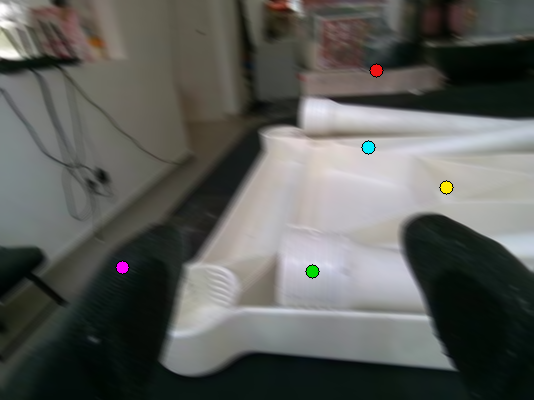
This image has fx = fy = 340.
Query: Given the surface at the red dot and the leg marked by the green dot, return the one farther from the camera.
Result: The surface at the red dot.
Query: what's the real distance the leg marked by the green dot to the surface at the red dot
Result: 1226 mm.
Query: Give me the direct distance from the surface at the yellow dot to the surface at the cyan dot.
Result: 105 mm.
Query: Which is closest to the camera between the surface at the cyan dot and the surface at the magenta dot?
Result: The surface at the magenta dot.
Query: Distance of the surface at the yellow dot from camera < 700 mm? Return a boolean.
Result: True
